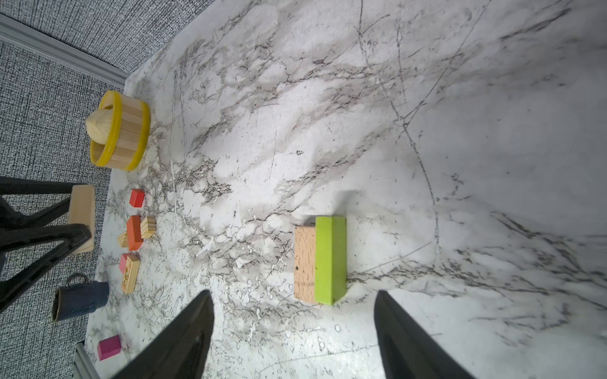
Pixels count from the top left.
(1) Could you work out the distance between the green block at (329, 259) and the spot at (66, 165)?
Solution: I'd say 31.2 inches.
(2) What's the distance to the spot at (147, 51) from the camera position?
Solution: Estimated at 22.5 inches.
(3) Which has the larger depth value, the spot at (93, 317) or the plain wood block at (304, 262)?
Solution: The spot at (93, 317) is more distant.
